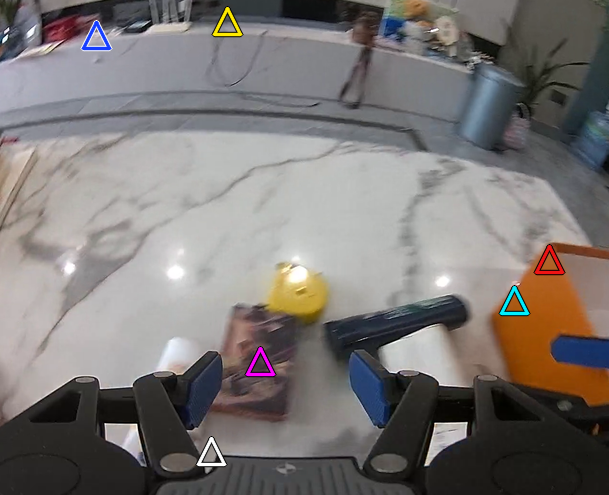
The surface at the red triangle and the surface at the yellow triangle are 170.9cm apart.
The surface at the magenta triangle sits 24.9cm from the camera.
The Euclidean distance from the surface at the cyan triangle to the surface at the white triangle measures 29.3cm.
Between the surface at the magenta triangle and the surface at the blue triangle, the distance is 182.0cm.
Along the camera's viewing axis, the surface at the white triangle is 21.7cm out.
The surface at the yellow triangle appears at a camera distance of 144.0cm.
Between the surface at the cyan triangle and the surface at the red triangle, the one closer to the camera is the surface at the red triangle.
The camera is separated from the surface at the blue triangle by 129.9cm.
